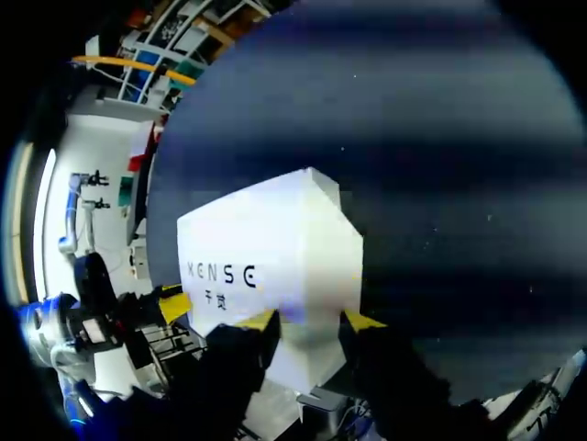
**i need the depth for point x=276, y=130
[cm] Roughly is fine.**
18 cm

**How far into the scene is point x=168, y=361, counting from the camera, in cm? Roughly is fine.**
152 cm

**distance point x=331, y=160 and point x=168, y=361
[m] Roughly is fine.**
2.75 m

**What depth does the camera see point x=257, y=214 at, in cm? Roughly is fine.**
12 cm

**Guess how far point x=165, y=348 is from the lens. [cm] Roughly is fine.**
169 cm

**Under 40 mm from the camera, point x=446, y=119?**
nope

